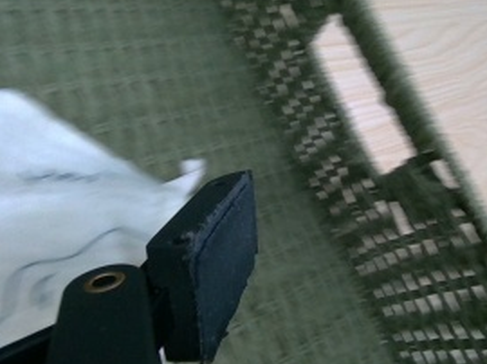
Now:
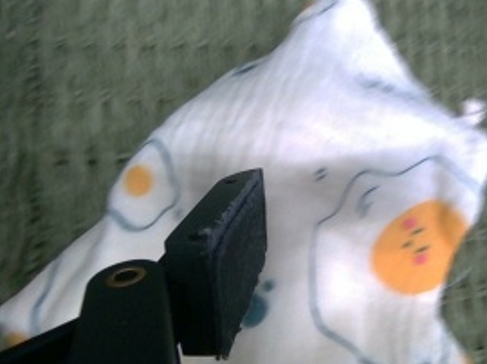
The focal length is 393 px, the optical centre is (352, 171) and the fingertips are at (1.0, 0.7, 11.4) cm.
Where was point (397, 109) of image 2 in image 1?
[67, 194]
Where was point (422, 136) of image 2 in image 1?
[97, 213]
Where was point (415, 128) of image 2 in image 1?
[88, 208]
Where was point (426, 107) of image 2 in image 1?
[117, 181]
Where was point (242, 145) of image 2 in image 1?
out of view
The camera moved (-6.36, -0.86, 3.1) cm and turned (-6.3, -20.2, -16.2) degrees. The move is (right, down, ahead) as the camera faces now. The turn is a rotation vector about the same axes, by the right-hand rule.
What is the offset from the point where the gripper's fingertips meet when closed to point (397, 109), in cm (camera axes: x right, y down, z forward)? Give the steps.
Same point in image 1: (67, 194)
Lens distortion: small
Corrected for the turn = (67, 194) rotated by (6.3, 20.2, 16.2) degrees = (248, 100)
Shift in x = 248 - 397 = -149 px
Pixels from centre = 248 - 352 = -104 px
Depth = (focal length × move right - pixels from centre × move ahead) / shift = (393 × (-6.36) - (-104) × 3.1) / (-149) = (-2499.48 - (-322.4)) / (-149) = -2177.08 / (-149) = 14.6 cm
Right of the camera = (x - centre x) × depth / focal length = (397 - 352) × 14.6 / 393 = 1.7 cm
Down from the camera = (y - centre y) × depth / focal length = (109 - 171) × 14.6 / 393 = -2.3 cm
Offset = (right, down, depth) - fingertips = (1.7, -2.3, 14.6) - (1.0, 0.7, 11.4) = (0.7, -3.0, 3.2) cm
Would closing now pinch that exact spot? no
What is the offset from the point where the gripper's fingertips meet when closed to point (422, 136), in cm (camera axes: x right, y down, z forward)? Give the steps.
Same point in image 1: (97, 213)
Lens distortion: small
Corrected for the turn = (97, 213) rotated by (6.3, 20.2, 16.2) degrees = (265, 122)
Shift in x = 265 - 422 = -157 px
Pixels from centre = 265 - 352 = -87 px
Depth = (focal length × move right - pixels from centre × move ahead) / shift = (393 × (-6.36) - (-87) × 3.1) / (-157) = (-2499.48 - (-269.7)) / (-157) = -2229.78 / (-157) = 14.2 cm
Right of the camera = (x - centre x) × depth / focal length = (422 - 352) × 14.2 / 393 = 2.5 cm
Down from the camera = (y - centre y) × depth / focal length = (136 - 171) × 14.2 / 393 = -1.3 cm
Offset = (right, down, depth) - fingertips = (2.5, -1.3, 14.2) - (1.0, 0.7, 11.4) = (1.5, -2.0, 2.8) cm
Would closing now pinch that exact spot? no
